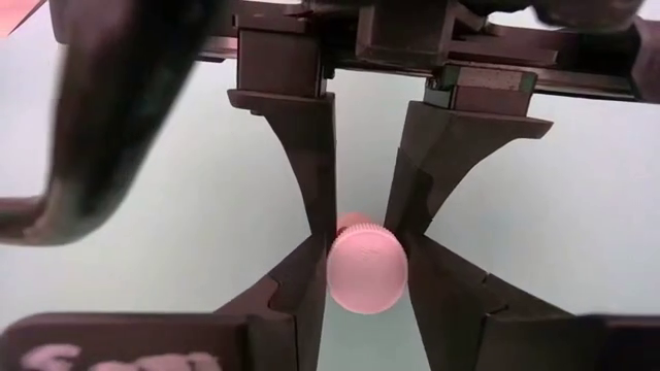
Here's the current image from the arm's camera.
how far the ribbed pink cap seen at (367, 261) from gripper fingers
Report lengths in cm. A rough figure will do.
1

